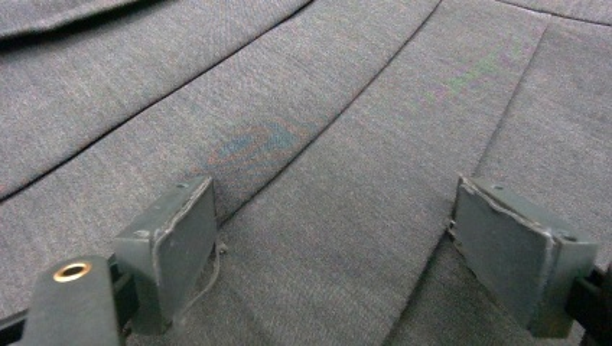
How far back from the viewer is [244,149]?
11.1 cm

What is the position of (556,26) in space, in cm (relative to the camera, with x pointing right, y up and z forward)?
(12.0, 7.0, 14.9)

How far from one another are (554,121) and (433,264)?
84 millimetres

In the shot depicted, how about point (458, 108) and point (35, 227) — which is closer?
point (35, 227)

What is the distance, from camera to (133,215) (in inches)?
3.55

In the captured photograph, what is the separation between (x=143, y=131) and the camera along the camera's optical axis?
10.6 cm

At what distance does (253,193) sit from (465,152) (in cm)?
7.7

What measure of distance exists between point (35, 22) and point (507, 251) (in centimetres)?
20.6

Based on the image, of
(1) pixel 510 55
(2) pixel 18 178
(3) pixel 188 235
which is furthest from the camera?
(1) pixel 510 55

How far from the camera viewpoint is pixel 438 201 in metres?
0.099

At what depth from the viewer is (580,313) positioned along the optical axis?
0.179 feet

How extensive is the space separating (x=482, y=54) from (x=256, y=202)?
0.393 ft

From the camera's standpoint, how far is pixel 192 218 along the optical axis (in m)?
0.072

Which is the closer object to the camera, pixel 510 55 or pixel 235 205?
pixel 235 205

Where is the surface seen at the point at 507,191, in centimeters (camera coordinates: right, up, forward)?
(4.9, -0.5, 7.6)

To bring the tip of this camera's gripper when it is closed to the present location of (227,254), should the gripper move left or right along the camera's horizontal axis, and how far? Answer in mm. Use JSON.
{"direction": "left", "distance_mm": 30}

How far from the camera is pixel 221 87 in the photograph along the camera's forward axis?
12.8cm

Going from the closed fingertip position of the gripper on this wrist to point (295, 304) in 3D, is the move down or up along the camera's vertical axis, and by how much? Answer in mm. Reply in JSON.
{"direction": "down", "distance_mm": 30}

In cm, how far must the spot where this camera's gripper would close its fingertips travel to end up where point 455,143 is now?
5.0

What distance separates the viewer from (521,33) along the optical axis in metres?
0.145

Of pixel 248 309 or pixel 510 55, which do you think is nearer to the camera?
pixel 248 309

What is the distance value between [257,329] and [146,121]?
0.255 feet

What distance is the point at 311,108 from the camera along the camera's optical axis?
4.88 inches

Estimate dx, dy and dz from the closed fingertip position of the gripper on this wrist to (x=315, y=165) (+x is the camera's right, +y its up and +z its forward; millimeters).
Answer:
(-5, 9, -5)

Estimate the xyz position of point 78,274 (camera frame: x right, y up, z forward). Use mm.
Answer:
(-39, -17, 53)

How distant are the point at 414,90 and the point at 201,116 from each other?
0.086 metres

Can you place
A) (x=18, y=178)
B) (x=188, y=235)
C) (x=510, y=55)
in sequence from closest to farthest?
1. (x=188, y=235)
2. (x=18, y=178)
3. (x=510, y=55)
